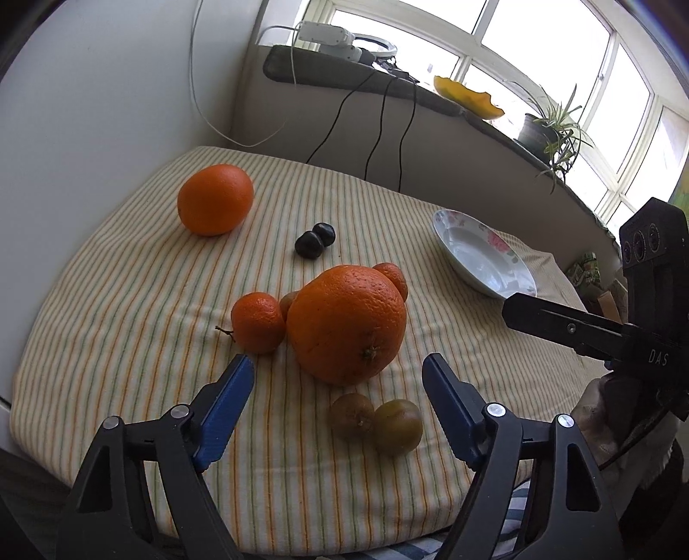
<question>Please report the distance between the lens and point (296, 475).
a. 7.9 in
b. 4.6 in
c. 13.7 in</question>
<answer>b</answer>
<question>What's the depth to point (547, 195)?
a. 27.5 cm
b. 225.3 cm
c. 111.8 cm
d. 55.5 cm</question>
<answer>d</answer>
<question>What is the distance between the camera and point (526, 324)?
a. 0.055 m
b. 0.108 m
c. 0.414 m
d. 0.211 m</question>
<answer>b</answer>
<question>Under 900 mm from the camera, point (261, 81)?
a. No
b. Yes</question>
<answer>b</answer>
